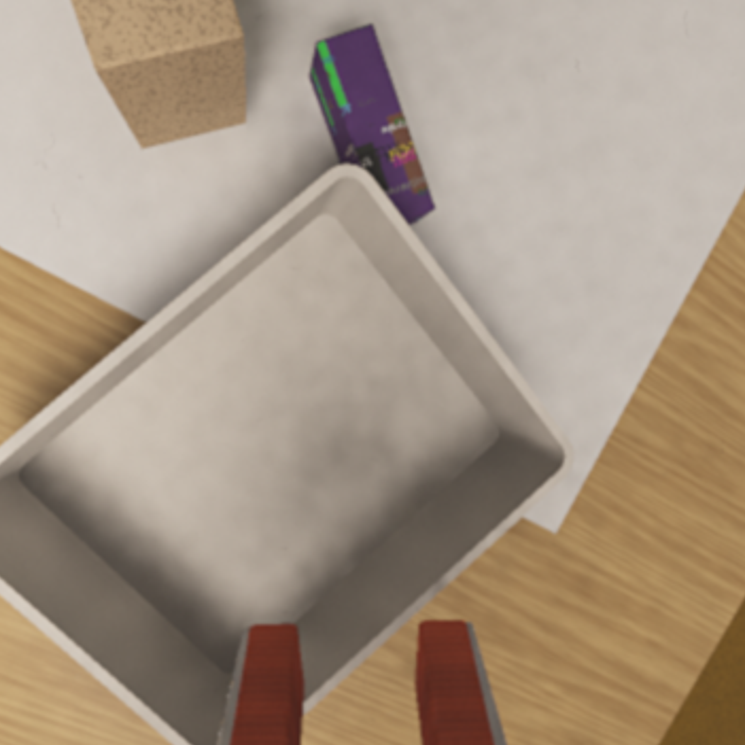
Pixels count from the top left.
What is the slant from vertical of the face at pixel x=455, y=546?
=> Approx. 1°
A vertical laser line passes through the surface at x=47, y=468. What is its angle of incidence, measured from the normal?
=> Approx. 0°
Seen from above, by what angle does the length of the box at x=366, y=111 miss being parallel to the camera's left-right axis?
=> Approx. 69°
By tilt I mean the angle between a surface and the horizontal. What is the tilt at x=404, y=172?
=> Approx. 0°
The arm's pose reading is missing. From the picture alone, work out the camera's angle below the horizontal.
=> Approx. 77°
